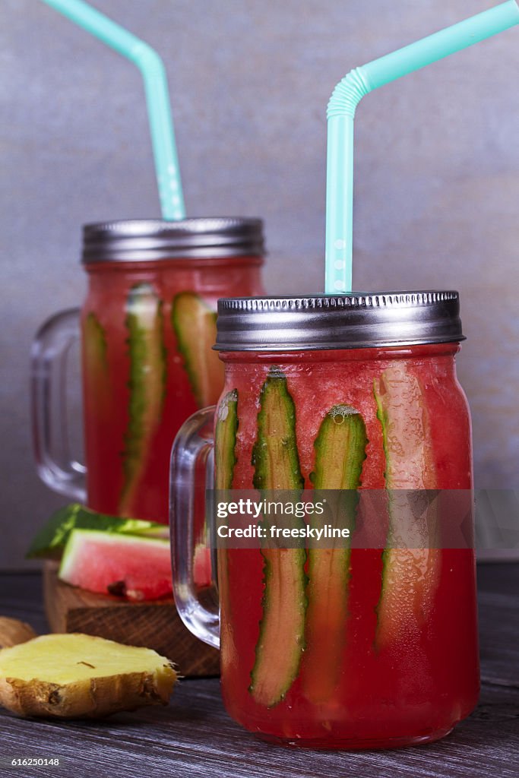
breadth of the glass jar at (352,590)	86 mm
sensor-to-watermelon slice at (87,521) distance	702 mm
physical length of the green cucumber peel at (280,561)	98 mm
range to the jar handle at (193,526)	592 mm
